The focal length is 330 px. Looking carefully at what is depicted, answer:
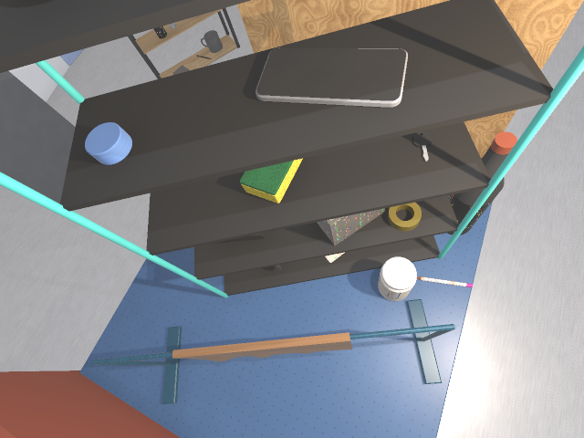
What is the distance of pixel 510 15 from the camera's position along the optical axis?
26.53 inches

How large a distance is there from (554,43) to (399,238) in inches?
21.66

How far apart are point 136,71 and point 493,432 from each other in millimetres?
2680

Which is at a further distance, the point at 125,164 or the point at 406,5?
the point at 406,5

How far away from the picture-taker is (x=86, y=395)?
26.81 inches

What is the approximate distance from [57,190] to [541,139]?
2424 millimetres

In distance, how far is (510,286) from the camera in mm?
1242

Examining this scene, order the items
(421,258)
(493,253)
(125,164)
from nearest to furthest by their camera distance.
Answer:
1. (125,164)
2. (421,258)
3. (493,253)

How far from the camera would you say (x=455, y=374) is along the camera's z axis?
116.1cm

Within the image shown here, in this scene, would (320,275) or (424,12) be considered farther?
(320,275)

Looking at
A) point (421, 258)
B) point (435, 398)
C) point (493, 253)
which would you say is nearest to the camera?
point (435, 398)

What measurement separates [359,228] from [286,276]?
9.56 inches

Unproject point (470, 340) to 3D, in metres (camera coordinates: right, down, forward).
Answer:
(0.655, 0.447, 1.195)

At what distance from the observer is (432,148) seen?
47.6 centimetres

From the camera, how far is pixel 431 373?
633 mm

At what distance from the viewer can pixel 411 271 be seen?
614 millimetres

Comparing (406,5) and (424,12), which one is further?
(406,5)

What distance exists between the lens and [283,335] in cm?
72.6

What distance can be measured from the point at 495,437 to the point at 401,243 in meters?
0.843

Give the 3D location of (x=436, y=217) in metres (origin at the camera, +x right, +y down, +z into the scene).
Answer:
(0.265, -0.003, 0.596)

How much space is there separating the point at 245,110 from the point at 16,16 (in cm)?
19.5

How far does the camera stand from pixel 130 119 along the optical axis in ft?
1.275

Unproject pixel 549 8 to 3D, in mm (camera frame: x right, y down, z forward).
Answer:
(504, -411, 637)
